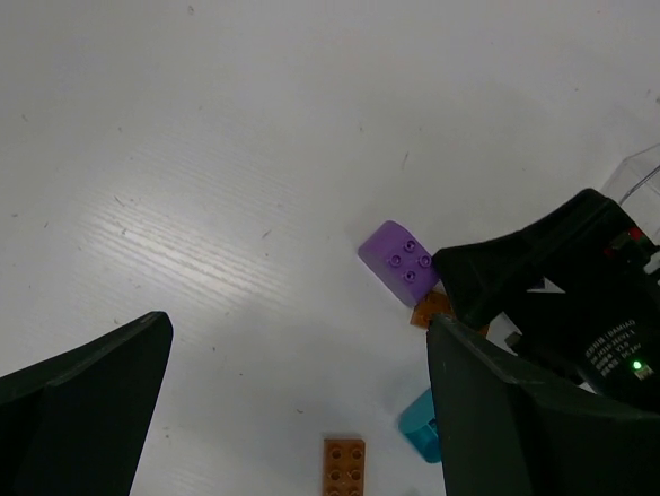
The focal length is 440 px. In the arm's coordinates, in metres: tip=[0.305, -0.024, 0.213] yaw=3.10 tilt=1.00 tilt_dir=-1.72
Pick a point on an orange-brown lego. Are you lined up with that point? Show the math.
Orange-brown lego: at (344, 454)
Spot straight below the gripper: (256, 324)
Error right in the picture ≈ 0.069 m
Error up in the picture ≈ -0.099 m
Picture right, in the arm's axes = (cos(yaw), sin(yaw)) = (cos(3.10), sin(3.10)) = (-0.999, 0.042)
Picture up, in the arm's axes = (-sin(yaw), cos(yaw)) = (-0.042, -0.999)
Move = error right × picture right + error up × picture up = 0.069 × (-0.999, 0.042) + (-0.099) × (-0.042, -0.999) = (-0.065, 0.102) m
Goal = tip + move = (0.305, -0.024) + (-0.065, 0.102) = (0.240, 0.078) m
Length of the move = √((-0.065)² + 0.102²) = 0.121 m
Lined up (within 0.02 m)? 0.121 ≥ 0.02, so no
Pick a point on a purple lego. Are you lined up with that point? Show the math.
Purple lego: at (392, 253)
Spot straight below the gripper: (256, 324)
Error right in the picture ≈ 0.096 m
Error up in the picture ≈ 0.052 m
Picture right, in the arm's axes = (cos(yaw), sin(yaw)) = (cos(3.10), sin(3.10)) = (-0.999, 0.042)
Picture up, in the arm's axes = (-sin(yaw), cos(yaw)) = (-0.042, -0.999)
Move = error right × picture right + error up × picture up = 0.096 × (-0.999, 0.042) + 0.052 × (-0.042, -0.999) = (-0.098, -0.048) m
Goal = tip + move = (0.305, -0.024) + (-0.098, -0.048) = (0.207, -0.072) m
Length of the move = √((-0.098)² + (-0.048)²) = 0.109 m
Lined up (within 0.02 m)? 0.109 ≥ 0.02, so no
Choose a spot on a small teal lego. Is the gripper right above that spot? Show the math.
Small teal lego: at (416, 424)
Spot straight below the gripper: (256, 324)
Error right in the picture ≈ 0.118 m
Error up in the picture ≈ -0.072 m
Picture right, in the arm's axes = (cos(yaw), sin(yaw)) = (cos(3.10), sin(3.10)) = (-0.999, 0.042)
Picture up, in the arm's axes = (-sin(yaw), cos(yaw)) = (-0.042, -0.999)
Move = error right × picture right + error up × picture up = 0.118 × (-0.999, 0.042) + (-0.072) × (-0.042, -0.999) = (-0.115, 0.077) m
Goal = tip + move = (0.305, -0.024) + (-0.115, 0.077) = (0.190, 0.053) m
Length of the move = √((-0.115)² + 0.077²) = 0.138 m
Lined up (within 0.02 m)? 0.138 ≥ 0.02, so no
